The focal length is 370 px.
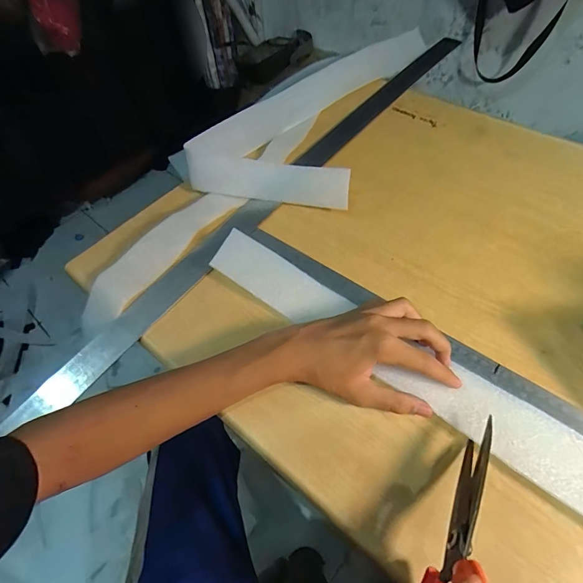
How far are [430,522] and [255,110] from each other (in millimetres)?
528

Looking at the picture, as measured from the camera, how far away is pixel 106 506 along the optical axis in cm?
85.7

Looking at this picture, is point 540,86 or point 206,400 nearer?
point 206,400

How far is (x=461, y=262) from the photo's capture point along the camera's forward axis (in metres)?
0.41

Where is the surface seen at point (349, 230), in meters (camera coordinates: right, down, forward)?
(0.070, -0.073, 0.443)

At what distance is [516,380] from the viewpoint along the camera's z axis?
1.078 feet

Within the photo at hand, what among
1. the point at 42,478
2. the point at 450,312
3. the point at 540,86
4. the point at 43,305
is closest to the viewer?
the point at 42,478

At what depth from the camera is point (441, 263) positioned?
40.7 cm

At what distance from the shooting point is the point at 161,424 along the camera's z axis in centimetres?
29.9

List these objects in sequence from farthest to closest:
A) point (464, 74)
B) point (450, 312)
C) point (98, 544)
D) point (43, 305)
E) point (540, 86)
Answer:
point (43, 305), point (464, 74), point (540, 86), point (98, 544), point (450, 312)

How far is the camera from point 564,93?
1077 millimetres

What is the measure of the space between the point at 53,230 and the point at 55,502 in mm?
1280

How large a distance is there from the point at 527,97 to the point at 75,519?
166.0cm

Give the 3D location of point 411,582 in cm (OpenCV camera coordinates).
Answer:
(8.2, 19.8, 25.2)

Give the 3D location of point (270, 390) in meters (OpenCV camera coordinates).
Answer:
(-0.020, 0.090, 0.335)

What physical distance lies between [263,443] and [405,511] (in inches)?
4.75

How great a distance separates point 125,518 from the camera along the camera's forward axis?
2.812 feet

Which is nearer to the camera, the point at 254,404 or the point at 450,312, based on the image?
the point at 254,404

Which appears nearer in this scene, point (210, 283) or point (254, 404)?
point (254, 404)

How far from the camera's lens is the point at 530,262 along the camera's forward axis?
39.8 centimetres

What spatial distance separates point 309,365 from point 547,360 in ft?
0.73

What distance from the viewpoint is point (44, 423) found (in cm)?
30.1

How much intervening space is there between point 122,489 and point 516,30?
1.60 m
